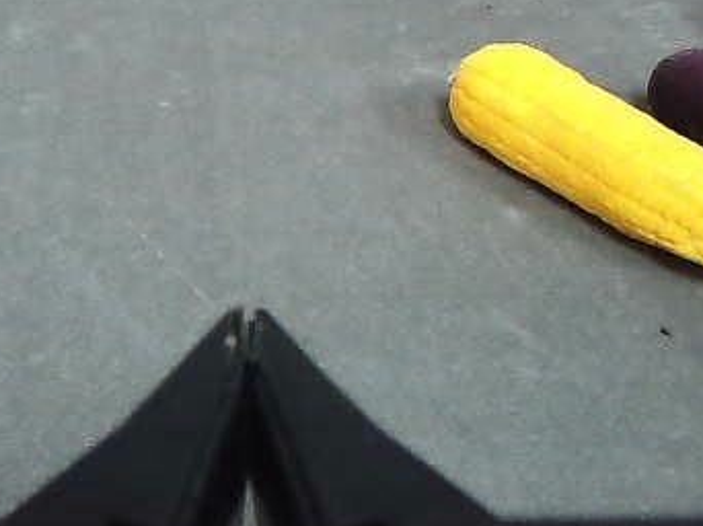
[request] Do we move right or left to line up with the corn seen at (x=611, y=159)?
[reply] Confirmed: right.
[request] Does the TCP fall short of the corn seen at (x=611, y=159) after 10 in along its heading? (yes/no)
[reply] No.
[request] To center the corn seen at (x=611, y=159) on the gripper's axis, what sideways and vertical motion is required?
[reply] It's 5.1 in right and 1.8 in down.
